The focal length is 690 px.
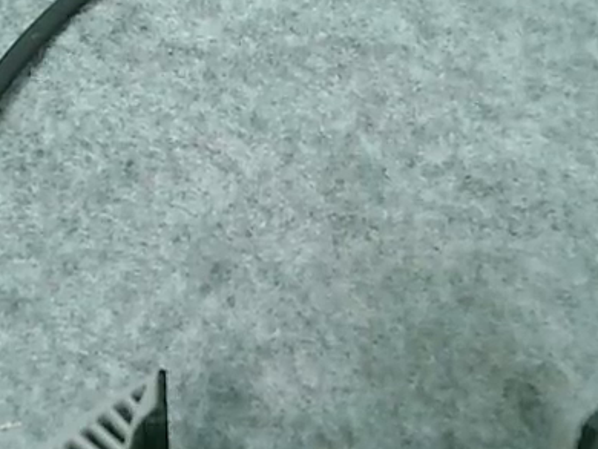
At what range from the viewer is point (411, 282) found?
0.572 feet

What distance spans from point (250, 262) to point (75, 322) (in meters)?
0.04

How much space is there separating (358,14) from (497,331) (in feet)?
0.32

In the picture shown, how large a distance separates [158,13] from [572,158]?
0.12 m

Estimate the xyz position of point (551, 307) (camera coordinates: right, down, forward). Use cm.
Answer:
(6.3, 2.1, 18.1)

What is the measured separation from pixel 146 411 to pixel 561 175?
0.14 meters

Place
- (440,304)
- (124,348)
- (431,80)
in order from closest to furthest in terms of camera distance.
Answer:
(124,348) → (440,304) → (431,80)

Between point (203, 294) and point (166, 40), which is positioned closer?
point (203, 294)

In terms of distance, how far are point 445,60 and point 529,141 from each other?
3.3 cm

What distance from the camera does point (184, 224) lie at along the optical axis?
0.17 metres

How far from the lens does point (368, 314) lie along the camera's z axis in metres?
0.17

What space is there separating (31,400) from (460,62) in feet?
0.48

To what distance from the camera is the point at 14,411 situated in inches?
5.57

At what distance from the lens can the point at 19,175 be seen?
0.533 ft

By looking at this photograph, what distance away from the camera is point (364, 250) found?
0.572 ft

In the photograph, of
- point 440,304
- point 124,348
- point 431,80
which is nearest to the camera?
point 124,348

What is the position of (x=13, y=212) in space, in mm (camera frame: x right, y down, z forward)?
(-67, -3, 159)

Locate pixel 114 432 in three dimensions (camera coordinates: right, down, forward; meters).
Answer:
(-0.028, 0.032, 0.103)

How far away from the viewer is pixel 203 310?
0.16 meters

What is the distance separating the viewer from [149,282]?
0.16 meters

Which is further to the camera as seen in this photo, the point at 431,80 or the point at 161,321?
the point at 431,80

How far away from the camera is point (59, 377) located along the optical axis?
0.480 ft

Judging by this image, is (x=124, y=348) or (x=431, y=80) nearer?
(x=124, y=348)
